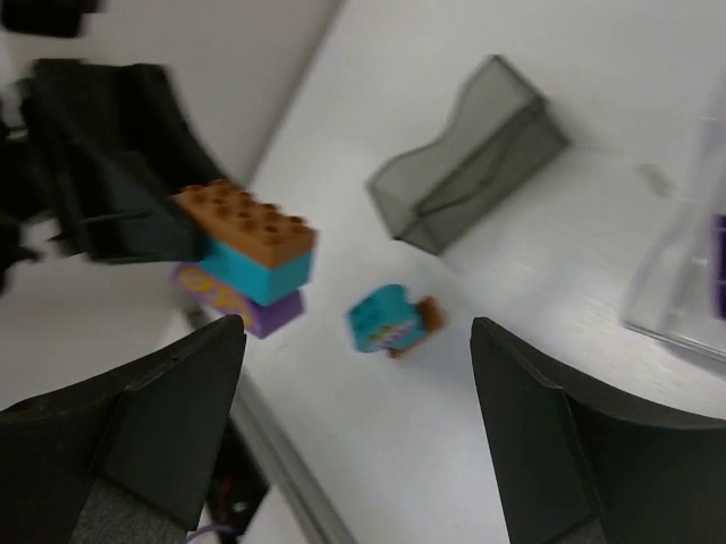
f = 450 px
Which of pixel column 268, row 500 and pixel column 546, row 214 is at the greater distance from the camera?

Between pixel column 268, row 500 and pixel column 546, row 214, the object deeper in the scene is pixel column 268, row 500.

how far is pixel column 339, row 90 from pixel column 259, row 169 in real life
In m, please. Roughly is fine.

As the crow flies, pixel column 259, row 169 to pixel column 339, row 90 is 0.20 m.

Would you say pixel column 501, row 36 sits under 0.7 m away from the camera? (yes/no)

Yes

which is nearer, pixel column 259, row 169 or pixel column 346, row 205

In the comparison between pixel column 259, row 169 and pixel column 346, row 205, the closer to the camera is pixel column 346, row 205.

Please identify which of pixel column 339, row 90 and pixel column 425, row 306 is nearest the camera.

In the depth comparison of pixel column 339, row 90 and pixel column 425, row 306, the closer one is pixel column 425, row 306.

